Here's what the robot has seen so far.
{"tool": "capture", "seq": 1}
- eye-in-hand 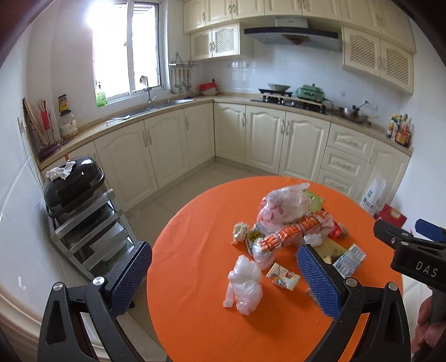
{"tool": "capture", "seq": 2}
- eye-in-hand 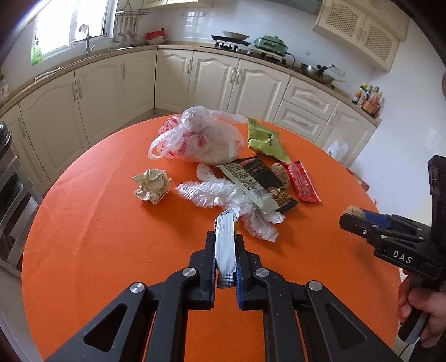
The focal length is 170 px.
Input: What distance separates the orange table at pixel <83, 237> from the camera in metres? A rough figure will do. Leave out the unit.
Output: 0.13
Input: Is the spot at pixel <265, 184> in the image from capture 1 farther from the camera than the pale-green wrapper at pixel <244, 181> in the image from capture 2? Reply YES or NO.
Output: YES
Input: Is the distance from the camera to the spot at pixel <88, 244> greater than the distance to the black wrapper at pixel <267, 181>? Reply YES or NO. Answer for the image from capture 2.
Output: NO
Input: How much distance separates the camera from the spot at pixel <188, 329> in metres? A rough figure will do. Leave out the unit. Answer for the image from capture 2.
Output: 0.10
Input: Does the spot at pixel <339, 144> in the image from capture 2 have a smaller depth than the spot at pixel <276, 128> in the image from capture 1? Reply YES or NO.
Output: YES
